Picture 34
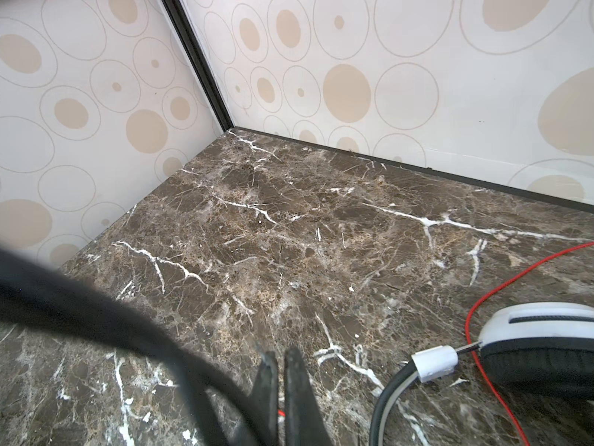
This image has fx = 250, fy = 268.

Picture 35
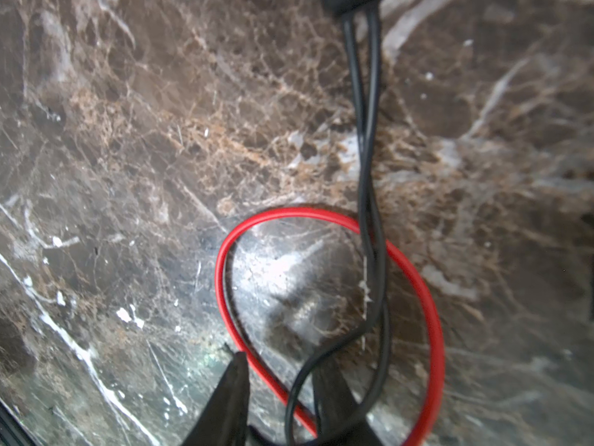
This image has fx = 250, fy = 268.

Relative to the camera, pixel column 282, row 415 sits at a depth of 11.1 cm.
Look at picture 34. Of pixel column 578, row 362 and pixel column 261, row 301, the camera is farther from pixel column 261, row 301.
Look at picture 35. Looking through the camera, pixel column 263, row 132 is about 8.8 cm away.
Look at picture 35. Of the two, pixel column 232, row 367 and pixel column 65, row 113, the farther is pixel column 65, row 113.
